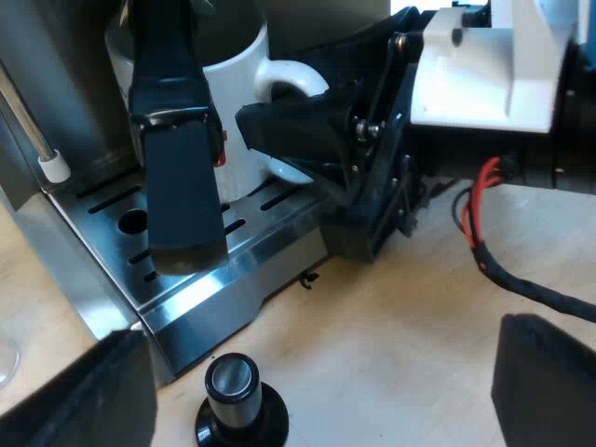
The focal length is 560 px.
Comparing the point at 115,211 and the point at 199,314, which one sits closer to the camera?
the point at 199,314

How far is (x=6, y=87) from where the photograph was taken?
269 millimetres

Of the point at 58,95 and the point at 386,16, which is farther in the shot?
the point at 386,16

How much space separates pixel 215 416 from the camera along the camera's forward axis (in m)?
0.28

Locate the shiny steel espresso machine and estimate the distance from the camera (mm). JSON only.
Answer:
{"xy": [47, 74], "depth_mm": 300}

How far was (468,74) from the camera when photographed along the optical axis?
0.696 ft

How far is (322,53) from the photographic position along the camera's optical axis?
0.28 m

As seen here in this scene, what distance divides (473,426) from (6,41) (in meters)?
0.31

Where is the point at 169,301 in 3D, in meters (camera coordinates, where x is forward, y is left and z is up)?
(0.298, 0.072, -0.034)

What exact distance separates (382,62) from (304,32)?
169 millimetres

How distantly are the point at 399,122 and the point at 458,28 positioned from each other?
42mm

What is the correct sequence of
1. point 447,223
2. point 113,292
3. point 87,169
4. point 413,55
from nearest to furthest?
point 413,55 < point 113,292 < point 87,169 < point 447,223

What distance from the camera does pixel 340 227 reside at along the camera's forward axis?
203 millimetres

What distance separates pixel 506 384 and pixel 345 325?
23.8cm

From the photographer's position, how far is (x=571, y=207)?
1.354 ft

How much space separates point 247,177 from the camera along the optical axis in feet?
1.07

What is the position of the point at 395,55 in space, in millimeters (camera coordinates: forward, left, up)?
(227, -36, 73)

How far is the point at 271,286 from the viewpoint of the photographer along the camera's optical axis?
33.4cm

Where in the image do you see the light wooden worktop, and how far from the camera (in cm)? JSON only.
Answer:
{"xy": [400, 326], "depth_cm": 35.0}
